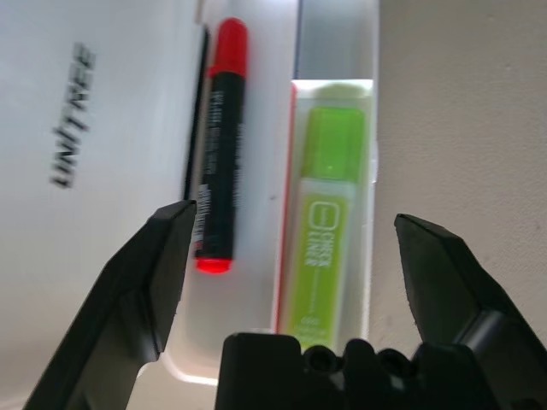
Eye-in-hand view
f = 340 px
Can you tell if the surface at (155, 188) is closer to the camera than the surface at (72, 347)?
no
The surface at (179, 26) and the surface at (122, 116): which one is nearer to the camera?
surface at (122, 116)
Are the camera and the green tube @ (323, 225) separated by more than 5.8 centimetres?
yes
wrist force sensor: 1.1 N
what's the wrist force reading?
The wrist force sensor reads 1.1 N.
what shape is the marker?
It's a long, thin cylinder.
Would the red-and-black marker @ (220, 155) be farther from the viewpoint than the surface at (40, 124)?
yes
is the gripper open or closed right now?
The gripper is open.
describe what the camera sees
A black gripper is over a whitish plastic tray holding a black marker with a red cap and a clear pack with a green-capped item inside, next to a white surface marked UNITREE.
